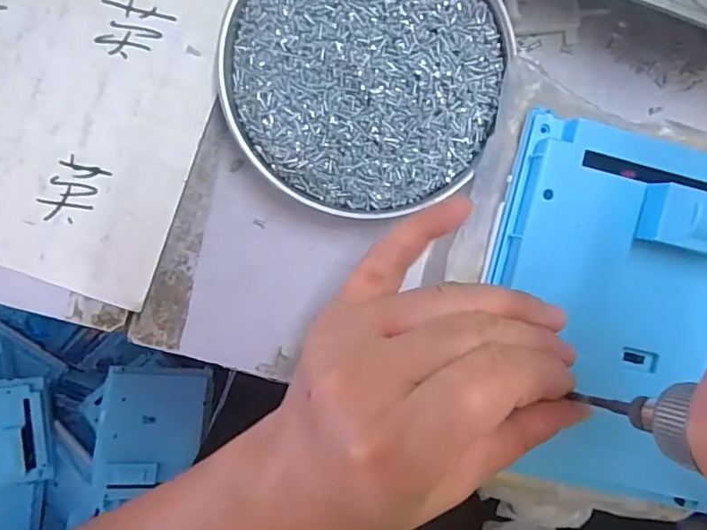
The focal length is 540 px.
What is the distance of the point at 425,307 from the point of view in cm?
18.8

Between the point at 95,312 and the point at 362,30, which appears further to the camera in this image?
the point at 95,312

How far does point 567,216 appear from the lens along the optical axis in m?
0.223

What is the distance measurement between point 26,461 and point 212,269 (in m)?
0.582

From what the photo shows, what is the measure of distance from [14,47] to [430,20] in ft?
0.661

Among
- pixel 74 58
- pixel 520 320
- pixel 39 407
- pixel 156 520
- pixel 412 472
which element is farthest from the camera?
pixel 39 407

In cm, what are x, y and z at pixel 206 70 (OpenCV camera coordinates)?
(-7.1, -9.4, 26.0)

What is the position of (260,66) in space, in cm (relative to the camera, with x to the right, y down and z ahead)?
(-4.4, -9.4, 25.4)

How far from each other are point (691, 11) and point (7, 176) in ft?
1.097

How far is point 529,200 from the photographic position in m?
0.227

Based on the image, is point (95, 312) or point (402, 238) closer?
point (402, 238)

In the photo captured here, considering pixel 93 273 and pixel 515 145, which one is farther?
pixel 93 273

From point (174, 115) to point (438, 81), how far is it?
130 millimetres

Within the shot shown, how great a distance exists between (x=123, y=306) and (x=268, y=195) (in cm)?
9.1

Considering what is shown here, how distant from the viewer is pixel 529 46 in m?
0.271

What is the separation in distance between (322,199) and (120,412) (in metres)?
0.576

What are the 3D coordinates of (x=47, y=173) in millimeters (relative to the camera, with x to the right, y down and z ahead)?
(-149, -45, 271)

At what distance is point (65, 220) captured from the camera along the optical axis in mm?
272

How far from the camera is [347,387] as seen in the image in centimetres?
16.9

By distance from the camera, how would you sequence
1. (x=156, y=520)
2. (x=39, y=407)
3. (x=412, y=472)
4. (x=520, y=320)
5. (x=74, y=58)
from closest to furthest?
1. (x=412, y=472)
2. (x=520, y=320)
3. (x=156, y=520)
4. (x=74, y=58)
5. (x=39, y=407)

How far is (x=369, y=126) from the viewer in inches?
10.25

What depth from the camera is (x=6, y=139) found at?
0.272 m

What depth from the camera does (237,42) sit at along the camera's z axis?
253 millimetres
